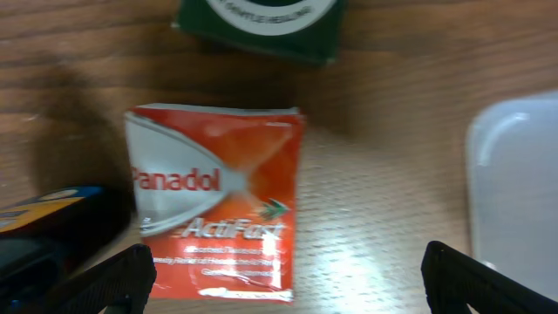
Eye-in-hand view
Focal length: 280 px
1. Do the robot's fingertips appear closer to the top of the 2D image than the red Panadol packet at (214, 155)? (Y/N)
N
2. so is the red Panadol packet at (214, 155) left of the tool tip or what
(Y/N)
Y
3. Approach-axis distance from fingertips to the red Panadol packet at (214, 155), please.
2.6 cm
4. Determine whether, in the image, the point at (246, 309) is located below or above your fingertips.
below
